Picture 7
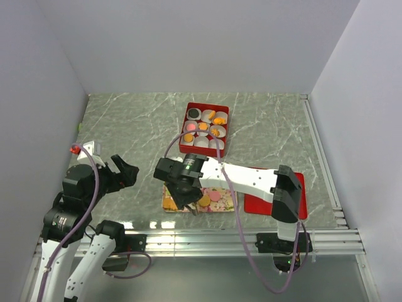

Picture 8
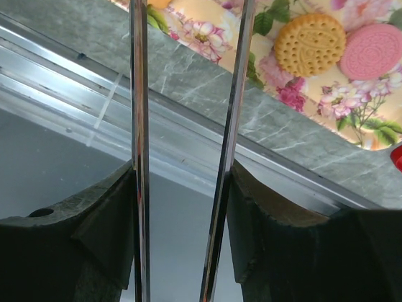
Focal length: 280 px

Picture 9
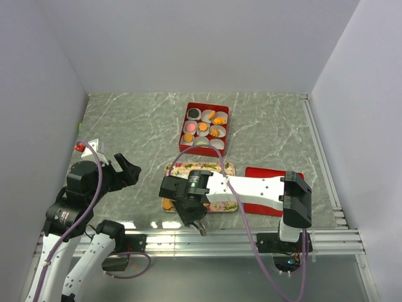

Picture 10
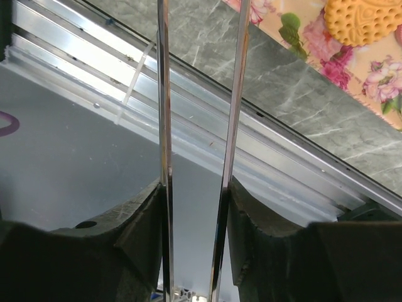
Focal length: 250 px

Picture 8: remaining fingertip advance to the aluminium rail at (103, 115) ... 10.3 cm
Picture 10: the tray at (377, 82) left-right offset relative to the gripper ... right by 14.1 cm
